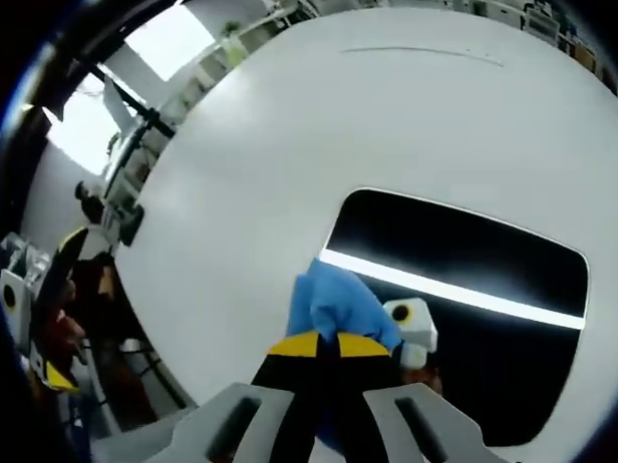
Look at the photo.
### Range to pixel <491, 201>? Tell me briefly.
11.6 centimeters from the camera.

### Does the gap between the lens and pixel <494, 214> exceed 30 centimeters? (yes/no)
No

### I need to know if pixel <161, 215> is closer than 20 centimeters to the camera. (yes/no)
No

### distance camera pixel <207, 90>
Tell me briefly.
338.6 centimeters, roughly.

